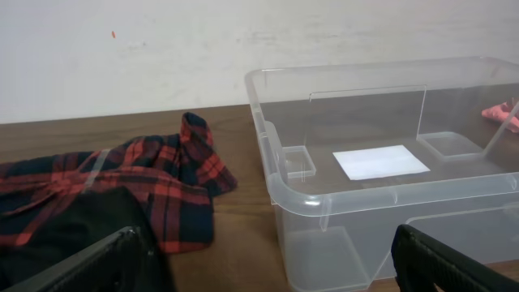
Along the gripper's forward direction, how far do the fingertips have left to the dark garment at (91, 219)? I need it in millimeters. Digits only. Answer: 119
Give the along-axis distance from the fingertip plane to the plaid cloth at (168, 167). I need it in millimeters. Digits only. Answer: 218
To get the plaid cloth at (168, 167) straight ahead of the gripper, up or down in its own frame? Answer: down
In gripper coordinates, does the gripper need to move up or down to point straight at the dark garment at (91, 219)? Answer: down
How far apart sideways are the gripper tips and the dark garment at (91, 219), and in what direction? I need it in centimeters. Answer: left: 16.0
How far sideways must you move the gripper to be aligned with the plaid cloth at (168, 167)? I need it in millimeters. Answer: left: 119
